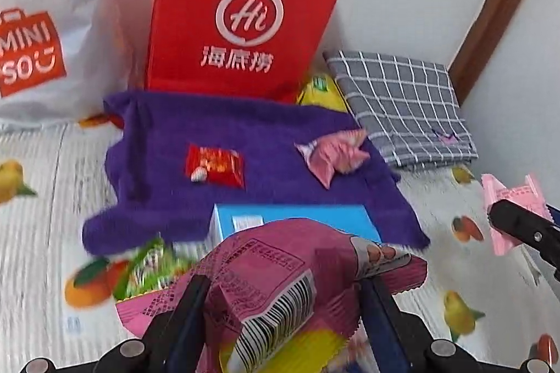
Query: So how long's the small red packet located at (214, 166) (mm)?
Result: I'd put the small red packet located at (214, 166) at 67 millimetres.
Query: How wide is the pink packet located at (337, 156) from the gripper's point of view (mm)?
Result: 72 millimetres or so.
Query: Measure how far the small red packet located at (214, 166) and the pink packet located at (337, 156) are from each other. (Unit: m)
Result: ~0.150 metres
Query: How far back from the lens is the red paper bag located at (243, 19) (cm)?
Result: It's roughly 37.1 centimetres from the lens.
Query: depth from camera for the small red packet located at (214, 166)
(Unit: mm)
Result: Looks like 359 millimetres.
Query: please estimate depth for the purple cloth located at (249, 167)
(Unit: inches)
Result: The purple cloth located at (249, 167) sits about 16.1 inches away.
